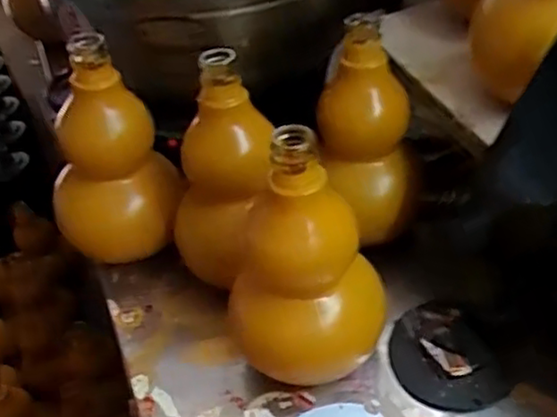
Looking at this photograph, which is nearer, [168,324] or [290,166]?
[290,166]

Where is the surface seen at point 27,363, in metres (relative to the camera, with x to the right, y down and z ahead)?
(-0.367, 0.228, 1.024)

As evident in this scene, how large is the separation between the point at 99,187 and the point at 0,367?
25.01 inches

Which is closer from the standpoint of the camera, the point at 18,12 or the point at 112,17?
the point at 112,17

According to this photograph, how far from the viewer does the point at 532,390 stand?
45.1cm

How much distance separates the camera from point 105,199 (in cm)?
54.1

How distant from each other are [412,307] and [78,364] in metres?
0.64

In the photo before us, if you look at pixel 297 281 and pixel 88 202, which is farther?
pixel 88 202

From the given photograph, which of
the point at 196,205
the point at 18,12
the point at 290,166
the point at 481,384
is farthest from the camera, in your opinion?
the point at 18,12

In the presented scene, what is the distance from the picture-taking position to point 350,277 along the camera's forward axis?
425 mm

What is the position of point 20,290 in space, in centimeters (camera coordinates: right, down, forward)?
(-39.9, 12.8, 109.6)

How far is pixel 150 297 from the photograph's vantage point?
0.55 metres

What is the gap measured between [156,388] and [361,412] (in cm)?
14.1

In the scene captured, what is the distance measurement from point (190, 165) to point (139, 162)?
64 millimetres

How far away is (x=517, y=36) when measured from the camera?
1.499ft

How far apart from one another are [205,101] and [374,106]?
122mm

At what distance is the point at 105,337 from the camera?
0.98 m

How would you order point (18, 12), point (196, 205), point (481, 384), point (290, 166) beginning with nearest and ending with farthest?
1. point (290, 166)
2. point (481, 384)
3. point (196, 205)
4. point (18, 12)

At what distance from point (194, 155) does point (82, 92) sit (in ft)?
0.29

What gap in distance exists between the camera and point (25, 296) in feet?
3.61

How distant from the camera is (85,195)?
1.777 feet

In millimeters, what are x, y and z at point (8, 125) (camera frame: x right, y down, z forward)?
(-489, -148, 1316)

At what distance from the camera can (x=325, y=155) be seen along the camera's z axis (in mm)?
533
